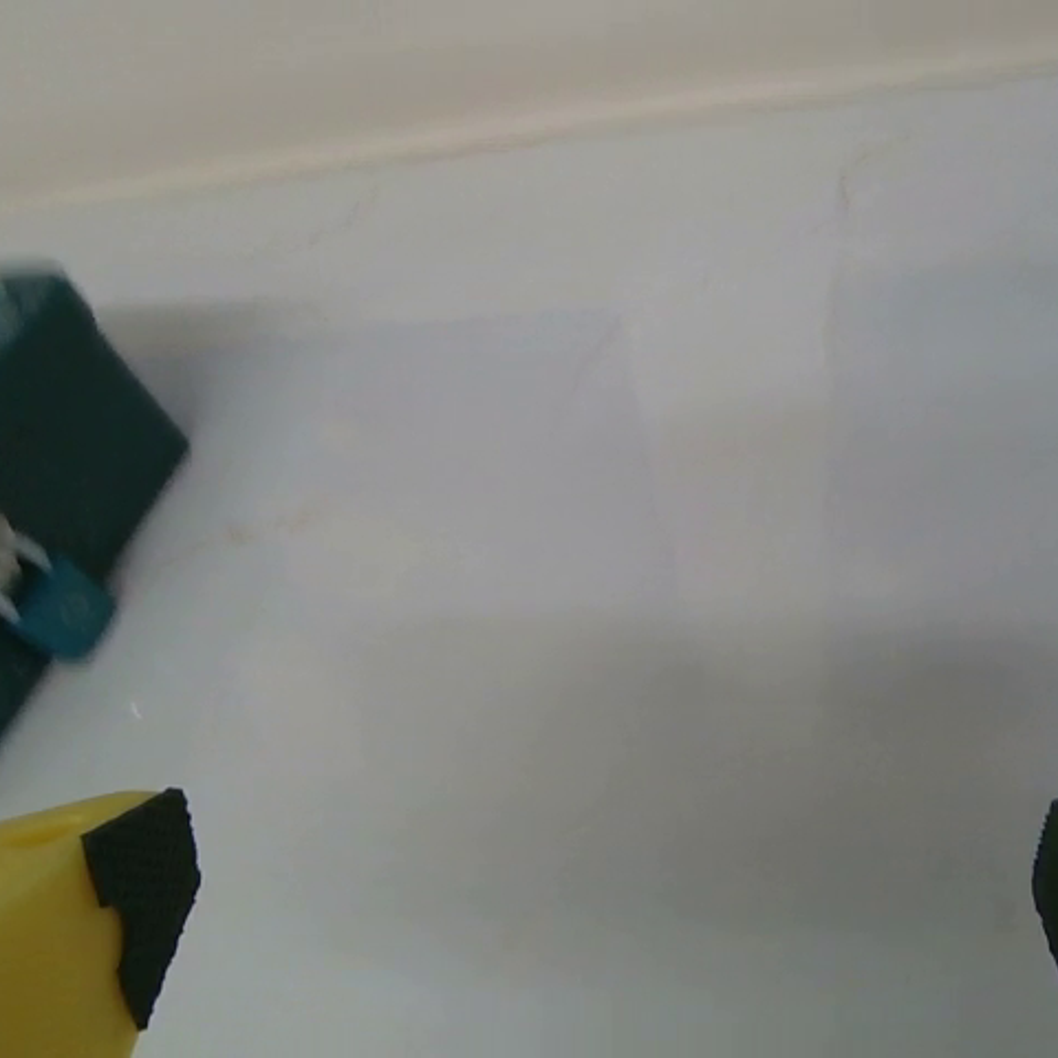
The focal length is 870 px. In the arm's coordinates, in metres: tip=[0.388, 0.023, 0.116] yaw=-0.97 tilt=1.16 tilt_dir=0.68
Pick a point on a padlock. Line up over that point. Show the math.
Padlock: at (56, 609)
Where the gripper would land: (704, 1019)
Error right in the picture ≈ -0.183 m
Error up in the picture ≈ 0.107 m
Picture right, in the arm's axes = (cos(yaw), sin(yaw)) = (cos(-0.97), sin(-0.97)) = (0.565, -0.825)
Picture up, in the arm's axes = (-sin(yaw), cos(yaw)) = (0.825, 0.565)
Move = error right * picture right + error up * picture up = -0.183 * (0.565, -0.825) + 0.107 * (0.825, 0.565) = (-0.015, 0.211) m
Target = tip + move = (0.388, 0.023) + (-0.015, 0.211) = (0.373, 0.234) m
Distance to move = sqrt((-0.015)^2 + 0.211^2) = 0.212 m
Already lined up (within 0.02 m)? 0.212 >= 0.02, so no
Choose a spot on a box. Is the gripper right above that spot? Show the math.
Box: at (9, 508)
Where the gripper would land: (704, 1019)
Error right in the picture ≈ -0.187 m
Error up in the picture ≈ 0.126 m
Picture right, in the arm's axes = (cos(yaw), sin(yaw)) = (cos(-0.97), sin(-0.97)) = (0.565, -0.825)
Picture up, in the arm's axes = (-sin(yaw), cos(yaw)) = (0.825, 0.565)
Move = error right * picture right + error up * picture up = -0.187 * (0.565, -0.825) + 0.126 * (0.825, 0.565) = (-0.002, 0.225) m
Target = tip + move = (0.388, 0.023) + (-0.002, 0.225) = (0.386, 0.248) m
Distance to move = sqrt((-0.002)^2 + 0.225^2) = 0.225 m
Lined up (within 0.02 m)? 0.225 >= 0.02, so no
